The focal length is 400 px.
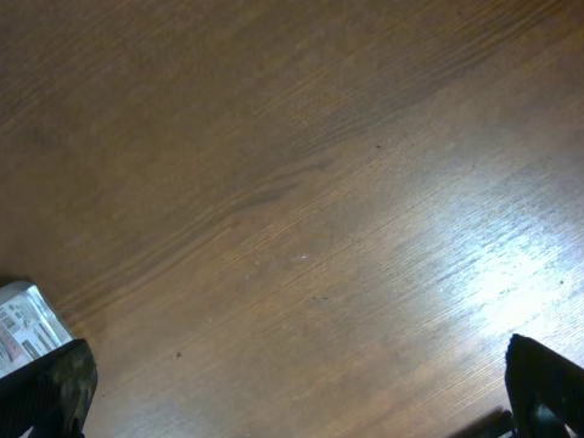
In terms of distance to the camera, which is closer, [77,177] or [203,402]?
[77,177]

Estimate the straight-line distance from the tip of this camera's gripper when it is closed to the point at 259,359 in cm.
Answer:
30.8

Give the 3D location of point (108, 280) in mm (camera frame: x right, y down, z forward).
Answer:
(-169, 57, 360)

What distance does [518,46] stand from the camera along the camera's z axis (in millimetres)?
334

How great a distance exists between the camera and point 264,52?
0.326m

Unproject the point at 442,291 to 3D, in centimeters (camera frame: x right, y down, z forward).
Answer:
(14.3, 6.9, 37.7)

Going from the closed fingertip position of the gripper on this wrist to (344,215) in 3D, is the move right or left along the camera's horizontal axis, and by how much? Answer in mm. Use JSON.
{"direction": "right", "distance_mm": 49}

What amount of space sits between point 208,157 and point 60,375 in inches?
11.08

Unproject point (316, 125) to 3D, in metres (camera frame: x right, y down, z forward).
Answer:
(0.021, -0.080, 0.340)

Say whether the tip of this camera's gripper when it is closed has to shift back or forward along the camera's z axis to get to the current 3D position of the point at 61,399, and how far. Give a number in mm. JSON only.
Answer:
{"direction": "back", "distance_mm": 20}

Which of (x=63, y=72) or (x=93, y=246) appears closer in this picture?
(x=63, y=72)

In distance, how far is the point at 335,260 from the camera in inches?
14.41

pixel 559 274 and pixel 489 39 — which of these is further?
pixel 559 274

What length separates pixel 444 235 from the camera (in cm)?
36.6

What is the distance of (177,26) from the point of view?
1.046 ft

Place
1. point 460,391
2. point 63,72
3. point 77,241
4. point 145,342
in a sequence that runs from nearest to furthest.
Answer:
point 63,72 < point 77,241 < point 145,342 < point 460,391

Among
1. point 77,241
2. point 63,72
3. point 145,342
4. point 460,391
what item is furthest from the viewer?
point 460,391

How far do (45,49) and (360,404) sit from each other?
433mm

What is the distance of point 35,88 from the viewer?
324 millimetres

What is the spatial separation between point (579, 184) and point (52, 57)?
0.473 metres

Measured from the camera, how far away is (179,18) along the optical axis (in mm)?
318

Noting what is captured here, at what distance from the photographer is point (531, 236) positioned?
1.212 ft

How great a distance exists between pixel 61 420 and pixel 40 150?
0.326 meters

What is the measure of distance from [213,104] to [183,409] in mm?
297

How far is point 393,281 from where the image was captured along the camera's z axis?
1.224ft

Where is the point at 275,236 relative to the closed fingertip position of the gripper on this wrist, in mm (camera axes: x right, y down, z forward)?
(-13, -19, 264)
